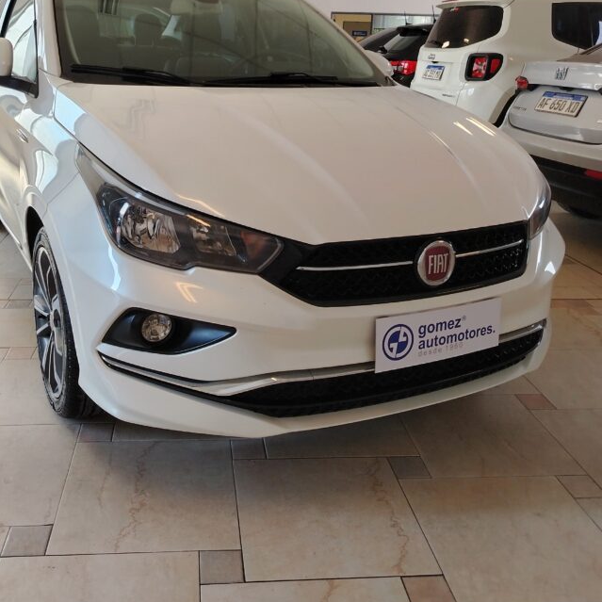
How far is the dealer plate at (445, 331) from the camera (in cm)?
167.1
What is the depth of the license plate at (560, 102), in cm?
408.0
